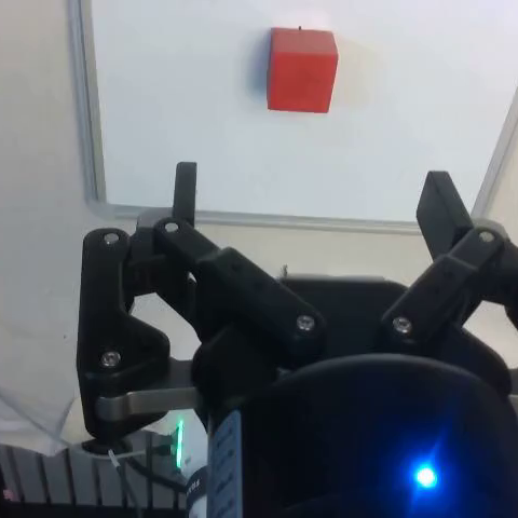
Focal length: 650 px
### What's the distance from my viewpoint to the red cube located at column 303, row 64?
around 50.2 centimeters

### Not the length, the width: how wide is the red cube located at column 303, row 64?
around 5.0 centimeters

